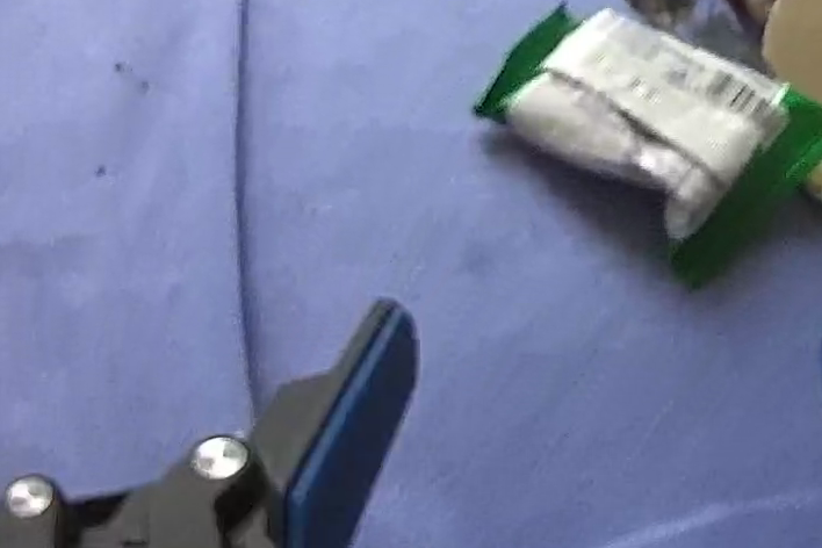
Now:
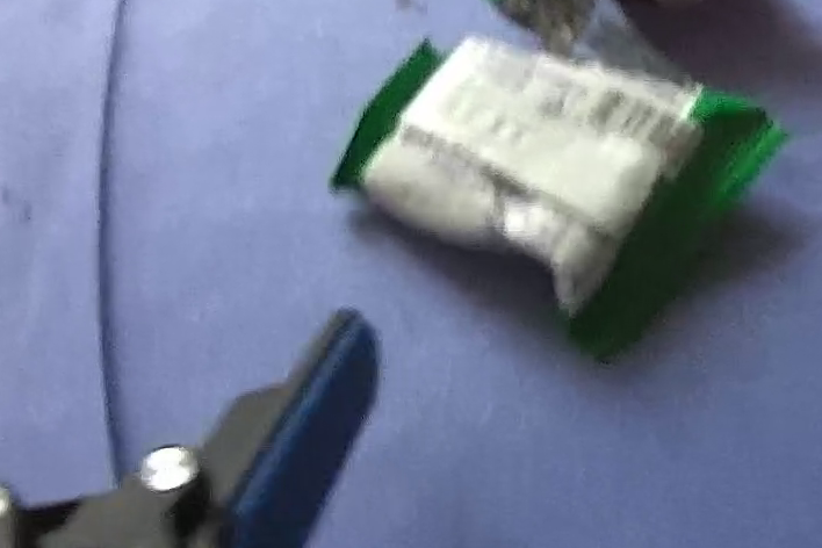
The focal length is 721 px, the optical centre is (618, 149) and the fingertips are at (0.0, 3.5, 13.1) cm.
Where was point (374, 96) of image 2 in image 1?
[518, 42]
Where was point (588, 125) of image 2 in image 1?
[704, 96]
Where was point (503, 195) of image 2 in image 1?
[639, 138]
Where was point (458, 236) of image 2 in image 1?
[596, 166]
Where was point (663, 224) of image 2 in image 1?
[750, 186]
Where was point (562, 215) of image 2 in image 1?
[688, 160]
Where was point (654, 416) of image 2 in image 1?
[729, 339]
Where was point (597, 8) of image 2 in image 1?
[700, 6]
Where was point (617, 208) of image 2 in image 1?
[728, 163]
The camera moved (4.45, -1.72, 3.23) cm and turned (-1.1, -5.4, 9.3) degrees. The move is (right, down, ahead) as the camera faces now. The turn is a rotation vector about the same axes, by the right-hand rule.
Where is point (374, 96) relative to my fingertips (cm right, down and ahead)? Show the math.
In image 1: (518, 42)
Lens distortion: small
Without the rotation = (518, 42) rotated by (1.1, 5.4, -9.3) degrees = (569, 41)
Disparity in x = 569 - 374 = 195 px
Pixels from centre = 569 - 618 = -49 px
Depth = (focal length * move right - pixels from centre * move ahead) / disparity = (721 * 4.45 - (-49) * 3.23) / 195 = (3208.45 - (-158.27)) / 195 = 3366.72 / 195 = 17.3 cm
Right of the camera: about -6.1 cm
Down from the camera: about -1.3 cm
From the fingertips = (right, down, depth) - fingertips = (-6.1, -1.3, 17.3) - (0.0, 3.5, 13.1) = (-6.1, -4.8, 4.2) cm
Between the fingers? no
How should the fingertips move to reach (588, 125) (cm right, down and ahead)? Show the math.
In image 1: (704, 96)
Lens distortion: small
Without the rotation = (704, 96) rotated by (1.1, 5.4, -9.3) degrees = (763, 62)
Disparity in x = 763 - 588 = 175 px
Pixels from centre = 763 - 618 = 145 px
Depth = (focal length * move right - pixels from centre * move ahead) / disparity = (721 * 4.45 - 145 * 3.23) / 175 = (3208.45 - 468.35) / 175 = 2740.1 / 175 = 15.7 cm
Right of the camera = (x - centre x) * depth / focal length = (588 - 618) * 15.7 / 721 = -0.7 cm
Down from the camera = (y - centre y) * depth / focal length = (125 - 149) * 15.7 / 721 = -0.5 cm
From the fingertips = (right, down, depth) - fingertips = (-0.7, -0.5, 15.7) - (0.0, 3.5, 13.1) = (-0.7, -4.0, 2.6) cm
Between the fingers? no
